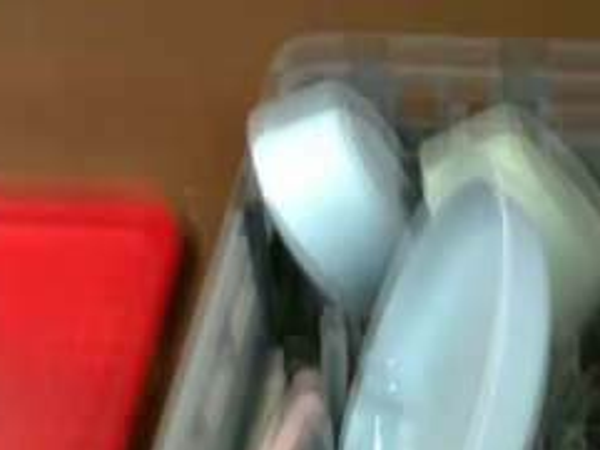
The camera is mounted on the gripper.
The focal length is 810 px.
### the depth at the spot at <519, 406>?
Depth: 9.0 inches.

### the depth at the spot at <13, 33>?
Depth: 28.0 inches.

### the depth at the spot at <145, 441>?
Depth: 17.5 inches.

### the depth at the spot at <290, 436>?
Depth: 15.8 inches.

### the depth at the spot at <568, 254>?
Depth: 15.4 inches.

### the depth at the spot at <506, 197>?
Depth: 11.2 inches.

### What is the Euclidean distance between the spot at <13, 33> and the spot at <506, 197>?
Best guess: 22.0 inches.

